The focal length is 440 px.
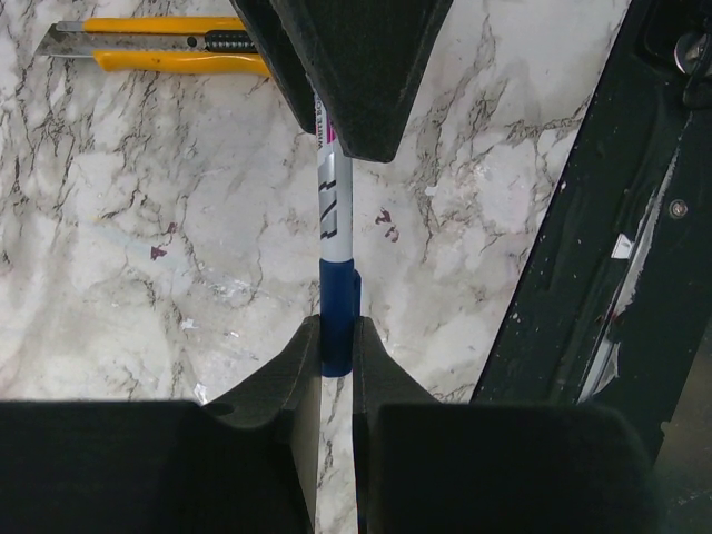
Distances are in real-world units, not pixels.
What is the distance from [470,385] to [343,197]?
0.611 feet

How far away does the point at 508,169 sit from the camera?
0.272 m

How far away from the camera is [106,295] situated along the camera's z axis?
255 millimetres

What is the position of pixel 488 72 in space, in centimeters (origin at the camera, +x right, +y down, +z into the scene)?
(8.1, -12.5, 27.1)

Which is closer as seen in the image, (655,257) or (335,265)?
(335,265)

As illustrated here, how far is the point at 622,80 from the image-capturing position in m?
0.276

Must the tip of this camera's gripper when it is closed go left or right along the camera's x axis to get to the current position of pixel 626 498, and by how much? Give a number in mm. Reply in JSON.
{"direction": "right", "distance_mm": 25}

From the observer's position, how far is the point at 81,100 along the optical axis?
0.254 meters

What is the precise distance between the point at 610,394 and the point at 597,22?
0.237 m

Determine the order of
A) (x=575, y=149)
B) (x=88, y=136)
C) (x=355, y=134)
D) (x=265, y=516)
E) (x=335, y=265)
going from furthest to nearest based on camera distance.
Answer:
(x=575, y=149) > (x=88, y=136) > (x=335, y=265) > (x=355, y=134) > (x=265, y=516)

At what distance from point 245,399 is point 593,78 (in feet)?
0.981

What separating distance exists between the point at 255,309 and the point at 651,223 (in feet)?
0.838

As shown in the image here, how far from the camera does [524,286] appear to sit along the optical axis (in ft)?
0.896

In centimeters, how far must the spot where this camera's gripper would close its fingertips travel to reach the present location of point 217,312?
13.5

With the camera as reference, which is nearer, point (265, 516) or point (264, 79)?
point (265, 516)

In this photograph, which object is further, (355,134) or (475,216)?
(475,216)

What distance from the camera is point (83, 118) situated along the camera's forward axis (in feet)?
0.833

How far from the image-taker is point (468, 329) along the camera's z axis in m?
0.270

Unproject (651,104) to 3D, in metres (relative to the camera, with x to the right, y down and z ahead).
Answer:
(0.187, -0.108, 0.277)

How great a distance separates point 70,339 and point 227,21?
0.205 metres

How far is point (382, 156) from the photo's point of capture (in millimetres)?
104

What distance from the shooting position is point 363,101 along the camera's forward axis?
95 mm

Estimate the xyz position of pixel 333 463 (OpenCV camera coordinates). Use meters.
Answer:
(-0.016, 0.116, 0.264)

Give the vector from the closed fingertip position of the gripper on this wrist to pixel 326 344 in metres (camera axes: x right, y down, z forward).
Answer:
(-0.004, 0.005, -0.007)

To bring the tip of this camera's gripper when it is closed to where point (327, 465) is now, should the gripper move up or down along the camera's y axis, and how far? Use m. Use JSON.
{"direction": "down", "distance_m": 0.098}

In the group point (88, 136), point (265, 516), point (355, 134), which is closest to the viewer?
point (265, 516)

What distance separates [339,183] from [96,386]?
219mm
